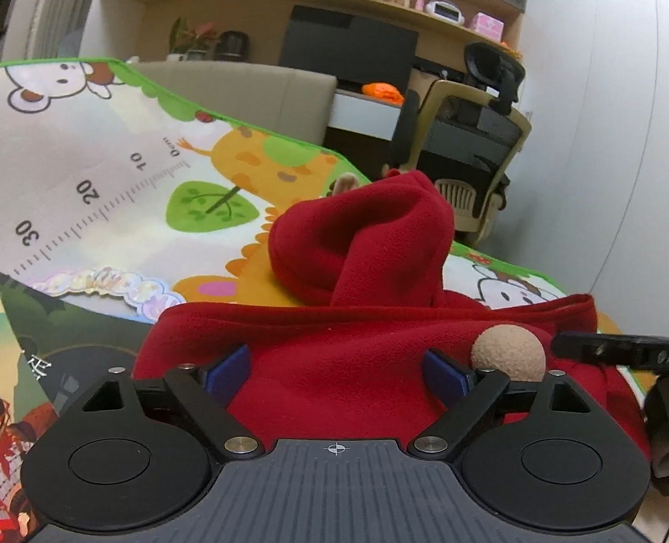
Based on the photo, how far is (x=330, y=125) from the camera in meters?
1.294

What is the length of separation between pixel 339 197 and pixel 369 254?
2.62 inches

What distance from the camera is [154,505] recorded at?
38mm

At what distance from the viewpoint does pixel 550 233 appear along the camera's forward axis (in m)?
1.049

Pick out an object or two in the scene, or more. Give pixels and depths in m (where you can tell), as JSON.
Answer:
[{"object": "monitor", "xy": [348, 42], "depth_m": 1.385}, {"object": "cartoon play mat", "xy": [98, 171], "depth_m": 0.316}, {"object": "office chair", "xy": [472, 132], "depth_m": 1.013}, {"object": "red fleece garment", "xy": [360, 368]}, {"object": "cork ball", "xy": [509, 353], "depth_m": 0.121}]

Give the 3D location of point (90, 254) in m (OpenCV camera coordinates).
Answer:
(-0.254, -0.018, 0.265)

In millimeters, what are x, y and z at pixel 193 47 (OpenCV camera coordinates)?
(-701, -1115, 1195)

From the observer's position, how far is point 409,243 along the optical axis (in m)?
0.241

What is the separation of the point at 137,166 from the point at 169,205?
7.5cm

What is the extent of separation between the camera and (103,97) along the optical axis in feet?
1.143

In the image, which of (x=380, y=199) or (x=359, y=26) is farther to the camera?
(x=359, y=26)

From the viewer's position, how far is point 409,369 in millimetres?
125

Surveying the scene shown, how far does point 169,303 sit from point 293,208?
0.141 metres

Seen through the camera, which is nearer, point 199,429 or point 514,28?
point 199,429

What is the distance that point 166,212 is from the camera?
1.273 ft

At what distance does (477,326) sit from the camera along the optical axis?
0.444 ft

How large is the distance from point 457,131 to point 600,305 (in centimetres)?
77.1

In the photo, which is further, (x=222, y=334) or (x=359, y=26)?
(x=359, y=26)
